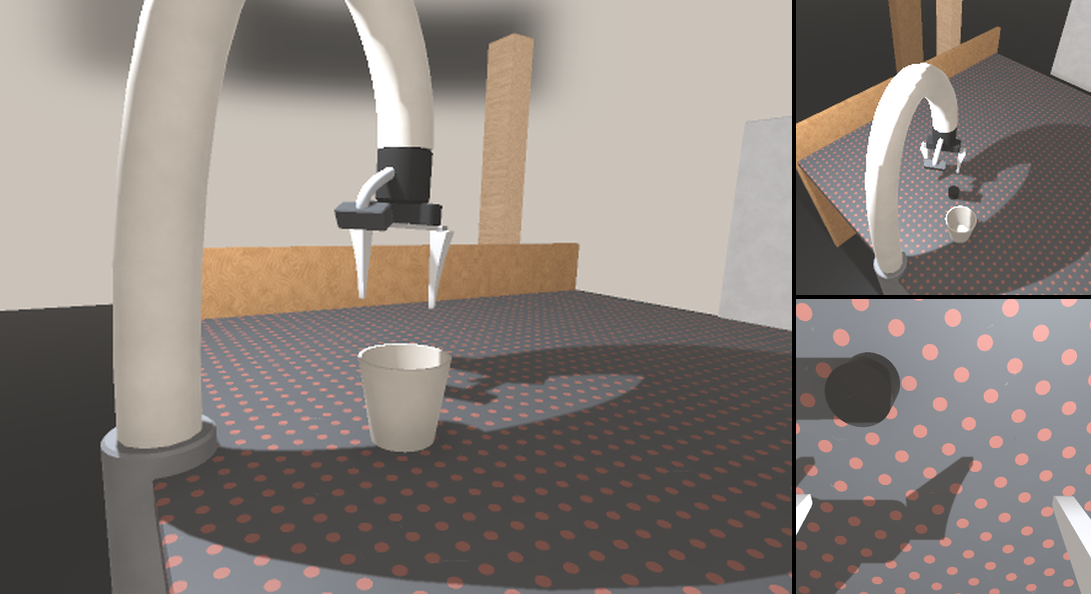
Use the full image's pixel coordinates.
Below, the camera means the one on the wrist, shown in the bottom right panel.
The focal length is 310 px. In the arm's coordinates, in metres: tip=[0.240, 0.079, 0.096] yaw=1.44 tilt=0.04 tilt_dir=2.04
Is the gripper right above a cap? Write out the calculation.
Cap: at (862, 389)
Where the gripper would land: (938, 409)
Gap right in the picture ~ -0.038 m
Gap up in the picture ~ 0.022 m
Picture right, in the arm's axes = (cos(yaw), sin(yaw)) = (cos(1.44), sin(1.44)) = (0.130, 0.991)
Picture up, in the arm's axes = (-sin(yaw), cos(yaw)) = (-0.991, 0.130)
Move = gap right * picture right + gap up * picture up = -0.038 * (0.130, 0.991) + 0.022 * (-0.991, 0.130) = (-0.027, -0.035) m
New position = tip + move = (0.240, 0.079) + (-0.027, -0.035) = (0.213, 0.044) m
Length of the move = sqrt((-0.027)**2 + (-0.035)**2) = 0.044 m
Lined up (within 0.02 m)? 0.044 >= 0.02, so no
